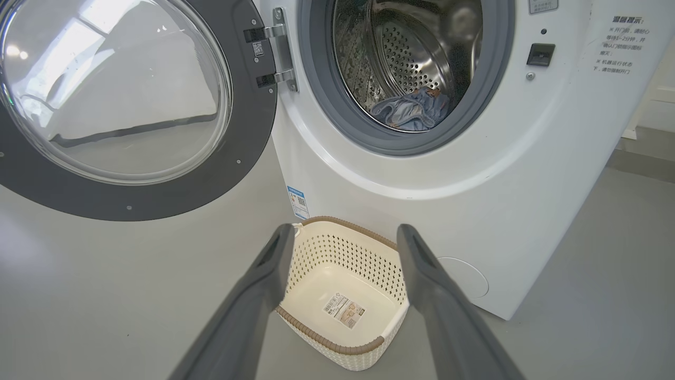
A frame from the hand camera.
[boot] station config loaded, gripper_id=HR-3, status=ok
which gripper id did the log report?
HR-3
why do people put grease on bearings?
It cuts friction and wear between the moving parts and helps keep out dirt and moisture.
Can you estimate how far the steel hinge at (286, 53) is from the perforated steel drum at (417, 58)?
~35.4cm
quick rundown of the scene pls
A white front-loading washer stands on a grey floor with some blue fabric in its drum. A cream basket with a brown rim sits on the floor in front of it, between the two gripper fingers.
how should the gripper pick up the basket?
Grip it by the brown rim and lift slowly so it stays level.
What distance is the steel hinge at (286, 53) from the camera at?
It's about 44.7cm away.
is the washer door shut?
No, it's swung wide open to the left.
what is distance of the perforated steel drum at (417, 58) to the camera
About 63.5cm from the camera.
